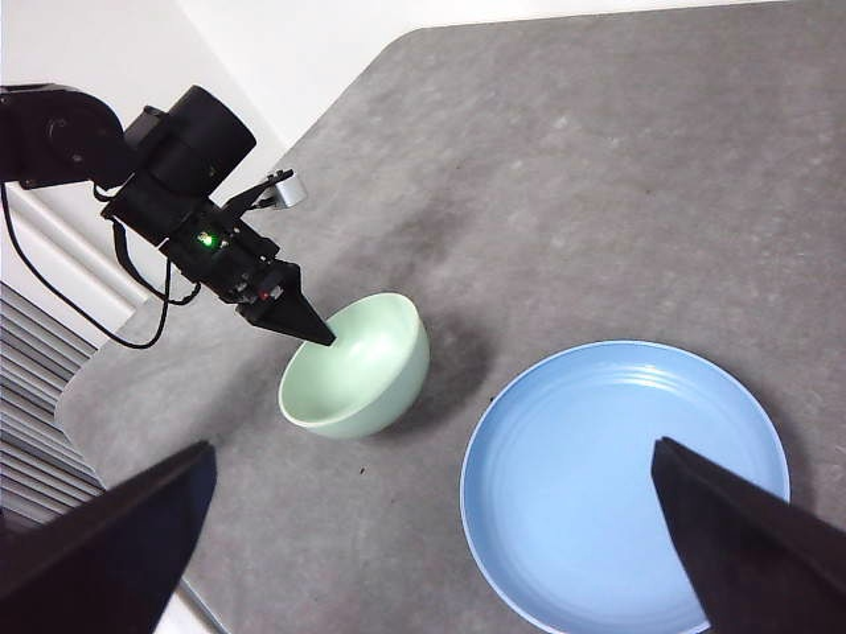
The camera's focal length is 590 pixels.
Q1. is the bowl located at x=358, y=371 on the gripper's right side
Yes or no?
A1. no

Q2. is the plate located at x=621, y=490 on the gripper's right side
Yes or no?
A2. yes

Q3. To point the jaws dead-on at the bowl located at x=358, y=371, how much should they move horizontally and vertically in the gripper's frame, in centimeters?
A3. left by 6.7cm, then down by 16.8cm

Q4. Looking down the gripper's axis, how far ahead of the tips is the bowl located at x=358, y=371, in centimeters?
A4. ~37.5cm

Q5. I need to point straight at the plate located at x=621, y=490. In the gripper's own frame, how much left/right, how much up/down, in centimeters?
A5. right by 12.1cm, then down by 17.3cm

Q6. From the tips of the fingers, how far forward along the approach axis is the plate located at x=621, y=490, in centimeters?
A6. ~21.3cm

